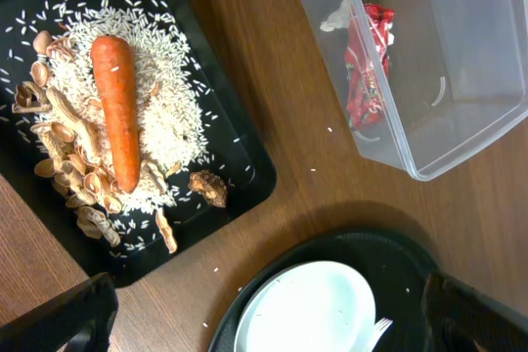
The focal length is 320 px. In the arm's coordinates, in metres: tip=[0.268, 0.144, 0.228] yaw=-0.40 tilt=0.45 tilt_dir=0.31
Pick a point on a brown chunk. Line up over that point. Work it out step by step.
Brown chunk: at (207, 185)
Going straight down, the gripper lands at: (189, 173)
Offset right in the picture ~ 0.015 m
Offset up in the picture ~ -0.010 m
Picture right, in the arm's axes = (cos(yaw), sin(yaw)) = (cos(-0.40), sin(-0.40)) = (0.921, -0.389)
Picture up, in the arm's axes = (-sin(yaw), cos(yaw)) = (0.389, 0.921)
Move = offset right * picture right + offset up * picture up = 0.015 * (0.921, -0.389) + (-0.010) * (0.389, 0.921) = (0.010, -0.015) m
Goal = tip + move = (0.268, 0.144) + (0.010, -0.015) = (0.278, 0.129) m
Length of the move = sqrt(0.010**2 + (-0.015)**2) = 0.018 m
Already lined up (within 0.02 m)? 0.018 < 0.02, so yes
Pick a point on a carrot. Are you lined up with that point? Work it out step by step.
Carrot: at (111, 52)
Going straight down, the gripper lands at: (189, 173)
Offset right in the picture ~ -0.060 m
Offset up in the picture ~ 0.104 m
Picture right, in the arm's axes = (cos(yaw), sin(yaw)) = (cos(-0.40), sin(-0.40)) = (0.921, -0.389)
Picture up, in the arm's axes = (-sin(yaw), cos(yaw)) = (0.389, 0.921)
Move = offset right * picture right + offset up * picture up = -0.060 * (0.921, -0.389) + 0.104 * (0.389, 0.921) = (-0.015, 0.119) m
Goal = tip + move = (0.268, 0.144) + (-0.015, 0.119) = (0.253, 0.263) m
Length of the move = sqrt((-0.015)**2 + 0.119**2) = 0.120 m
Lined up (within 0.02 m)? 0.120 >= 0.02, so no
